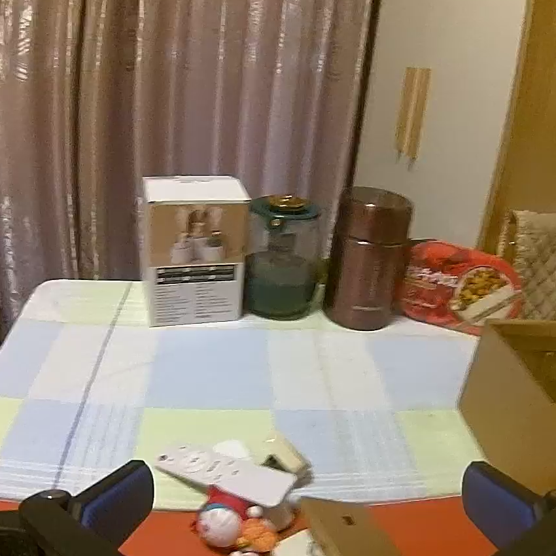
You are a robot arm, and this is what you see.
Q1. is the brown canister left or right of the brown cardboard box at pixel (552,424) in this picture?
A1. Left.

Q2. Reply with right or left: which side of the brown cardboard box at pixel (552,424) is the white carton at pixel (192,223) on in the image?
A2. Left.

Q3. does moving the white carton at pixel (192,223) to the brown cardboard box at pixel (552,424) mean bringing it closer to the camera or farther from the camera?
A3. Closer.

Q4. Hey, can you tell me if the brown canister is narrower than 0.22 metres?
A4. Yes.

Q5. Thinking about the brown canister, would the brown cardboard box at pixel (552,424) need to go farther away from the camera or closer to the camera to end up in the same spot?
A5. Farther.

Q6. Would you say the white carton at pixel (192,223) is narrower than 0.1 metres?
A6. No.

